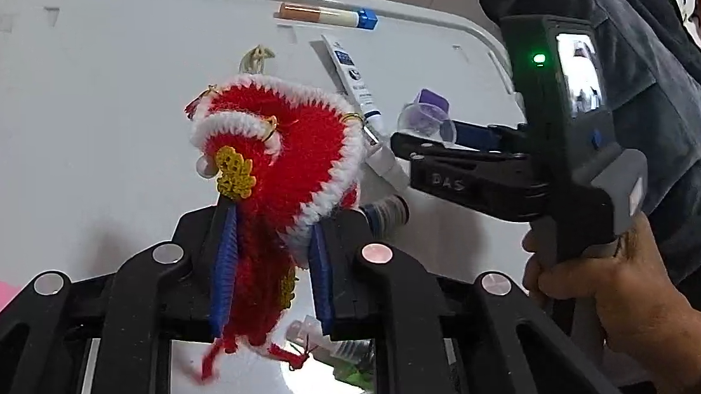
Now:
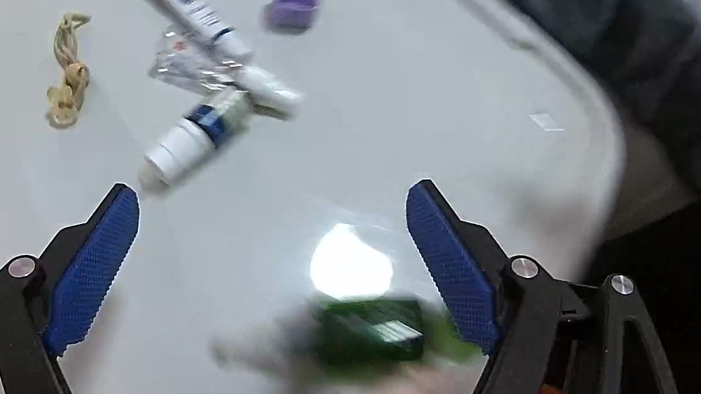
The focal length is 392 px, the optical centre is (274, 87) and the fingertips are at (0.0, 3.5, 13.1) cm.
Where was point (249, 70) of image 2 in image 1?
[383, 151]
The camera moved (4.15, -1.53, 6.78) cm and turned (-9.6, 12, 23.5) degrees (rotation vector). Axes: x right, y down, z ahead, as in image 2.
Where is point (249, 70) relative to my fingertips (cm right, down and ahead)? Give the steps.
In image 1: (383, 151)
Lens distortion: too large to triangulate
Depth by eye ~ 23.4 cm
Right of the camera = (x - centre x) * depth / focal length = (249 - 274) * 23.4 / 392 = -1.5 cm
Down from the camera = (y - centre y) * depth / focal length = (70 - 87) * 23.4 / 392 = -1.0 cm
Offset = (right, down, depth) - fingertips = (-1.5, -1.0, 23.4) - (0.0, 3.5, 13.1) = (-1.5, -4.5, 10.3) cm
Is that point where the fingertips would close? no
